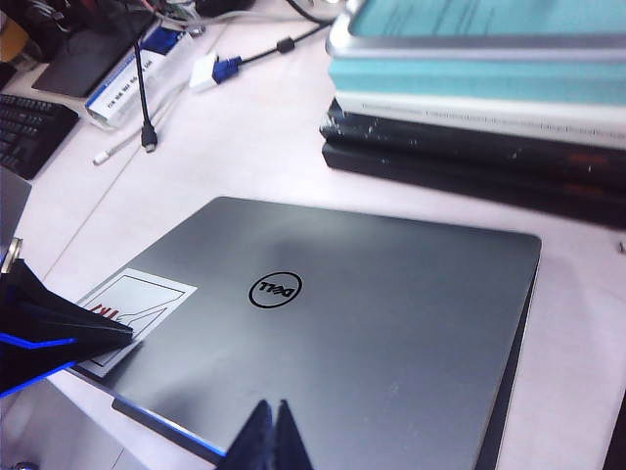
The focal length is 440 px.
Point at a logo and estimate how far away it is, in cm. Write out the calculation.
Position in the image: (275, 289)
Edges: (249, 298), (301, 281)
Apparent size = √((301 - 249)² + (298 - 281)²) = 55 px
Actual size ≈ 4.0 cm
Distance = focal length × actual size / apparent size = 440 × 4.0 / 55 = 32.0 cm
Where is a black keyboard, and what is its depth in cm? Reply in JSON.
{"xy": [33, 124], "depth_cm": 73.5}
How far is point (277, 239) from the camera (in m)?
0.388
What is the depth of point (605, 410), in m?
0.271
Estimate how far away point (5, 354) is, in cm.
26.0
